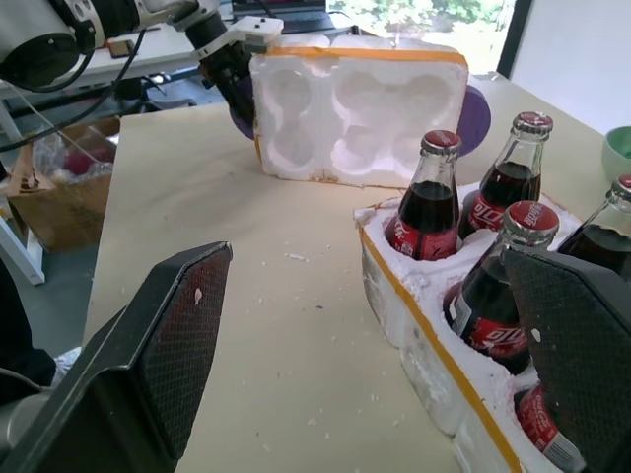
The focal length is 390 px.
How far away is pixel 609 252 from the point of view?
0.786 feet

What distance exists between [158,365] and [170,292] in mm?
13

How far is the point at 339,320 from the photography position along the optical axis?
1.257 feet

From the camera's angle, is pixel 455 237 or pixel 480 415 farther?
pixel 455 237

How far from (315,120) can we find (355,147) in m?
0.063

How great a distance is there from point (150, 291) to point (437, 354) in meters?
0.229

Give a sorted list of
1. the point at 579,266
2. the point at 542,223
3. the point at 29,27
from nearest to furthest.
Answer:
the point at 579,266 → the point at 542,223 → the point at 29,27

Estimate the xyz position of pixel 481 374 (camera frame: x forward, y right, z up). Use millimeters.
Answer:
(236, 104, -85)

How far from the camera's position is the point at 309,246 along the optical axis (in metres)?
0.470

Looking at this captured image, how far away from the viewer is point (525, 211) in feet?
0.706

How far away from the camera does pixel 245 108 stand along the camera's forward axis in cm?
51.2

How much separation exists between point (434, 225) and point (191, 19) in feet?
1.162

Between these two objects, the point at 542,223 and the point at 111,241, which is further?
the point at 111,241

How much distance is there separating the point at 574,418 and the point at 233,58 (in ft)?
1.624

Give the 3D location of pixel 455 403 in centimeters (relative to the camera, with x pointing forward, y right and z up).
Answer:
(25.0, 9.3, -10.8)

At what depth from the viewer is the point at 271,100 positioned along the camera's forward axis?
1.586 ft

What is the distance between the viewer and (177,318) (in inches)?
2.69

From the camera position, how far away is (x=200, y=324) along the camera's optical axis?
78 millimetres

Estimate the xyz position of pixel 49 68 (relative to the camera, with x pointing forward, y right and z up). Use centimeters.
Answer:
(33.7, -23.0, 14.7)

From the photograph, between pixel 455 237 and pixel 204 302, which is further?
pixel 455 237

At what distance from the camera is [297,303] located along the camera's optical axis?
0.404 m

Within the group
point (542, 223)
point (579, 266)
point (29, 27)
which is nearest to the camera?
point (579, 266)

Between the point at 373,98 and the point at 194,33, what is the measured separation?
0.724 feet
